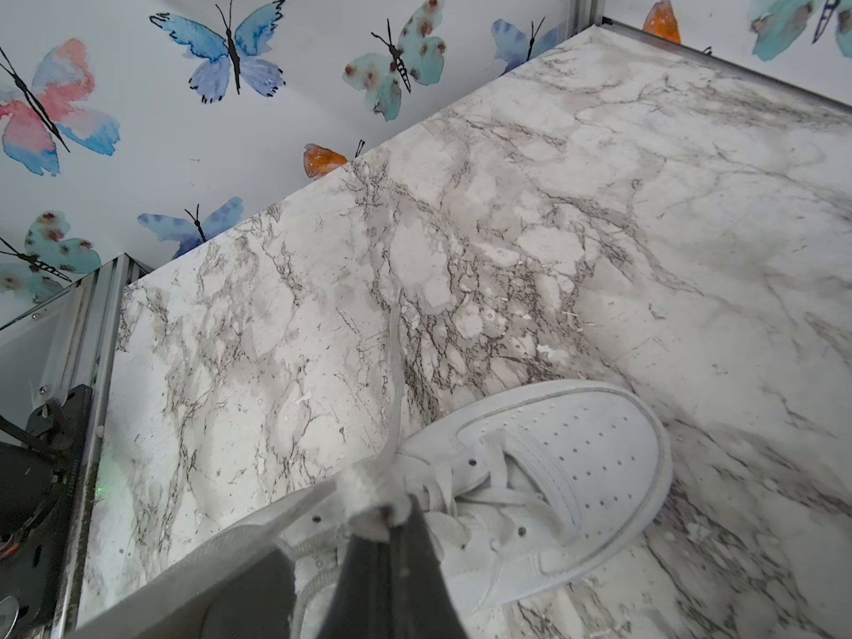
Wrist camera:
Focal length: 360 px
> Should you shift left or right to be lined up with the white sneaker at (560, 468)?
right
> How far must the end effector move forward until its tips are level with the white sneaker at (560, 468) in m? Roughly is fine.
0.06 meters
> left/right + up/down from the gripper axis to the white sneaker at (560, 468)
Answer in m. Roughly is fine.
right: 0.08 meters, down: 0.05 meters
